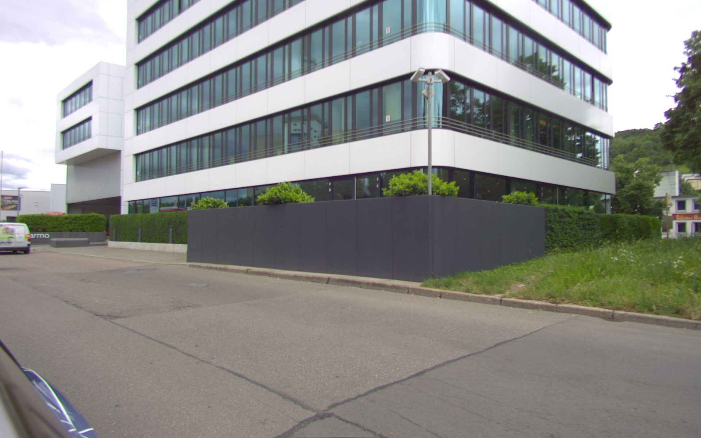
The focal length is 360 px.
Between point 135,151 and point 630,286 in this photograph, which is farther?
point 135,151

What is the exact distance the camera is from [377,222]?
8.51m

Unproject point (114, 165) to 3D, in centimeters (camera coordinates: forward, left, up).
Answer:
(3530, 2235, 490)

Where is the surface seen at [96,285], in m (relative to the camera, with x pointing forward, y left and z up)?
(9.09, 6.20, -1.64)

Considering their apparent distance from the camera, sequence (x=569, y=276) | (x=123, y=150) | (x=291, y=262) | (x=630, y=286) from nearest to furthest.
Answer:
(x=630, y=286) < (x=569, y=276) < (x=291, y=262) < (x=123, y=150)

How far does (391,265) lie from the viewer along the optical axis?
8271mm

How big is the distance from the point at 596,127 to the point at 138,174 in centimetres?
3213

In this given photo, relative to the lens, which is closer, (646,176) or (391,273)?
(391,273)

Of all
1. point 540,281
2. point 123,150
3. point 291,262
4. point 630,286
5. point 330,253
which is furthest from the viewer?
point 123,150

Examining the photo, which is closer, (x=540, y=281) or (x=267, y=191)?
(x=540, y=281)

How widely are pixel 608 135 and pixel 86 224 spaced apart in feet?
136

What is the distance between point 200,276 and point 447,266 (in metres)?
6.89

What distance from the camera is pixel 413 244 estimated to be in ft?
25.9

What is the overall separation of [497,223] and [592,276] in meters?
2.69

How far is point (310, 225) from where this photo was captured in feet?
32.4

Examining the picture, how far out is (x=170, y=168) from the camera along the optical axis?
25708 mm

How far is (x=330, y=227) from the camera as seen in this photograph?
944 cm

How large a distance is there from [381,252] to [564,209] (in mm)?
8202

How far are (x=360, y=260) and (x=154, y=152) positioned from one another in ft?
81.4

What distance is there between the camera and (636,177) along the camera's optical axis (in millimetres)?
49907

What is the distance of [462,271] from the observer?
820cm

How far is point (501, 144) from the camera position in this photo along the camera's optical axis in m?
15.5

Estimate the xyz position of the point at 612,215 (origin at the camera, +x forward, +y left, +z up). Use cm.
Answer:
(1833, -1346, 9)
